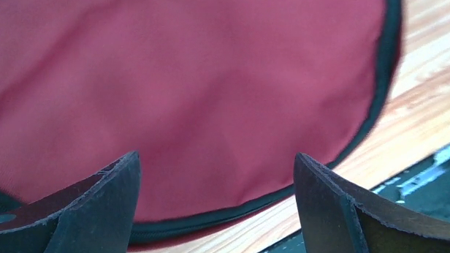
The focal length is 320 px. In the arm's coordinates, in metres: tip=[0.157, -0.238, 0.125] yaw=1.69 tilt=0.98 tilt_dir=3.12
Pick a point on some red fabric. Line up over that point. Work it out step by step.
Red fabric: pixel (182, 52)
Where the gripper would land: (199, 154)
Gap right in the image ≈ -0.012 m
Gap up in the image ≈ 0.065 m
Image right, in the arm's axes = (cos(yaw), sin(yaw)) = (cos(1.69), sin(1.69)) = (-0.119, 0.993)
Image up, in the arm's axes = (-sin(yaw), cos(yaw)) = (-0.993, -0.119)
Move = gap right × image right + gap up × image up = -0.012 × (-0.119, 0.993) + 0.065 × (-0.993, -0.119) = (-0.063, -0.020) m
Target = tip + move = (0.157, -0.238) + (-0.063, -0.020) = (0.094, -0.258) m
Length of the move = √((-0.063)² + (-0.020)²) = 0.066 m
Lined up before the move (within 0.02 m)? 0.066 ≥ 0.02, so no
